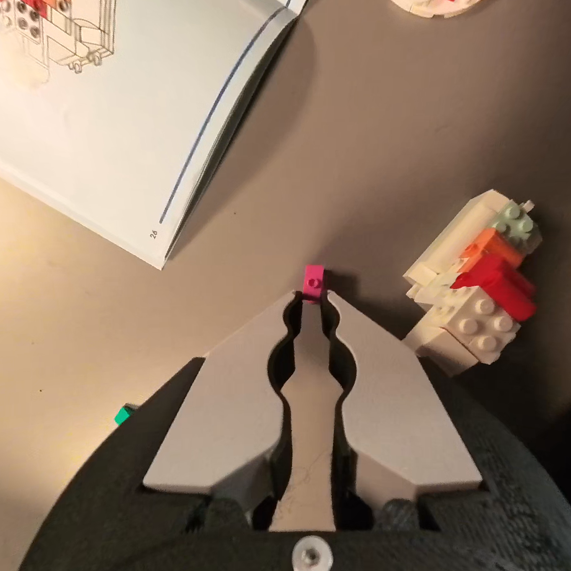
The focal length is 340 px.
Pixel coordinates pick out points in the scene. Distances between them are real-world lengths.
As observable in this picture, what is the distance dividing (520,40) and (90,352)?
243 mm

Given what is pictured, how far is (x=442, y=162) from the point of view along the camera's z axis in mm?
159

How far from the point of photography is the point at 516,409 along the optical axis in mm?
156

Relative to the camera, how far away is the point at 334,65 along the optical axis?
0.530ft

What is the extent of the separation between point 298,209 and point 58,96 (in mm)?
104

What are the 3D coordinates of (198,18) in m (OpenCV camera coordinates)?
(-0.032, -0.101, 0.151)

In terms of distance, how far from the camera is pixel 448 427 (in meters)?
0.069

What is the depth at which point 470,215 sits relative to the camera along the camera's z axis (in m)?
0.141

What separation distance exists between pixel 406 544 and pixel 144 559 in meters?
0.039

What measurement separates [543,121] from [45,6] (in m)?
0.210

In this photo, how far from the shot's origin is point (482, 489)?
55mm

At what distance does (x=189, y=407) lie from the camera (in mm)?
79

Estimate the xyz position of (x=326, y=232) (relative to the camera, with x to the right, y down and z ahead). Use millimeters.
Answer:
(21, -23, 162)

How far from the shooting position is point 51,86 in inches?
6.11

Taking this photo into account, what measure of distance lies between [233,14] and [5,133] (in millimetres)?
106

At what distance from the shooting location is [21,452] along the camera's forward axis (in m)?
0.168

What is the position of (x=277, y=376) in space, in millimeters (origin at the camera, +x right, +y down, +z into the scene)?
(-2, 27, 93)
